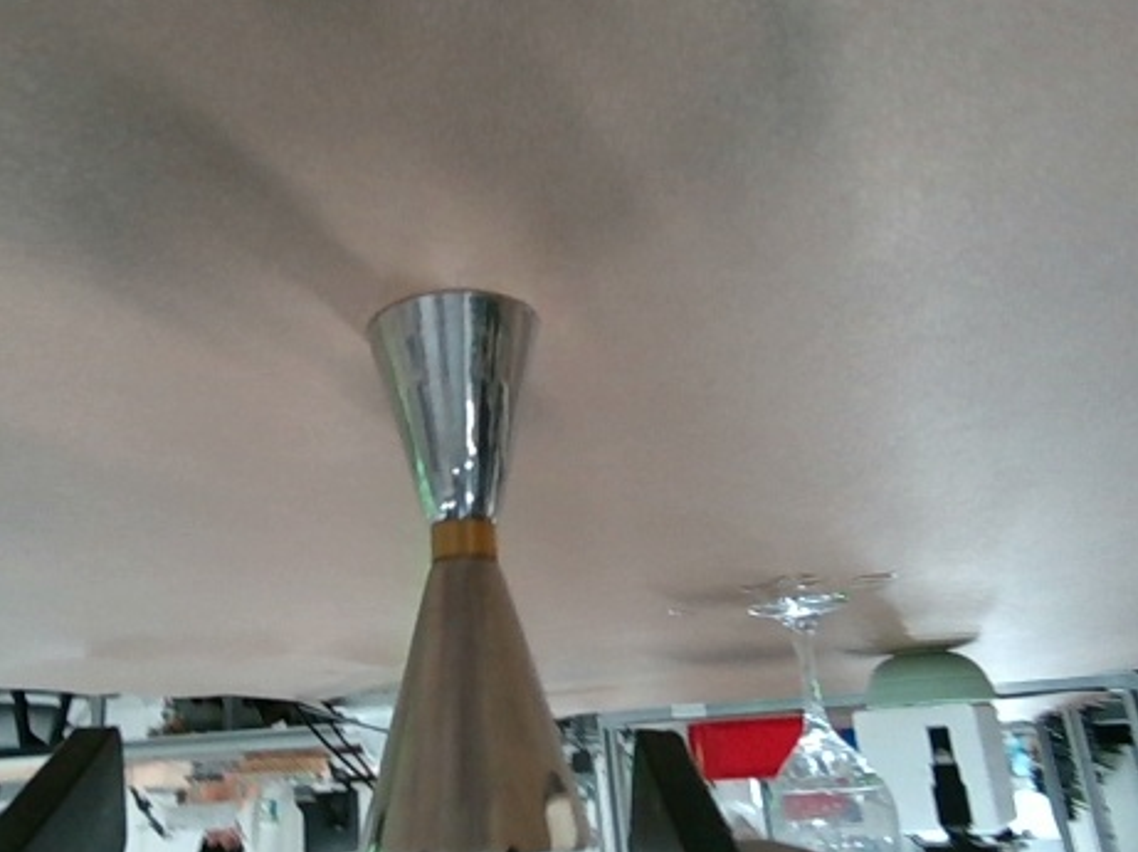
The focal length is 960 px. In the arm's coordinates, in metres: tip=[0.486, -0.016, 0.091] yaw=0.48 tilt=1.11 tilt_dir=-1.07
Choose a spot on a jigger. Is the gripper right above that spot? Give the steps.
Jigger: at (465, 571)
Where the gripper would land: (356, 281)
Gap right in the picture ≈ 0.018 m
Gap up in the picture ≈ -0.021 m
Picture right, in the arm's axes = (cos(yaw), sin(yaw)) = (cos(0.48), sin(0.48)) = (0.887, 0.462)
Picture up, in the arm's axes = (-sin(yaw), cos(yaw)) = (-0.462, 0.887)
Move = gap right · picture right + gap up · picture up = 0.018 · (0.887, 0.462) + (-0.021) · (-0.462, 0.887) = (0.026, -0.010) m
Goal = tip + move = (0.486, -0.016) + (0.026, -0.010) = (0.512, -0.026) m
Length of the move = √(0.026² + (-0.010)²) = 0.028 m
Lined up (within 0.02 m)? 0.028 ≥ 0.02, so no
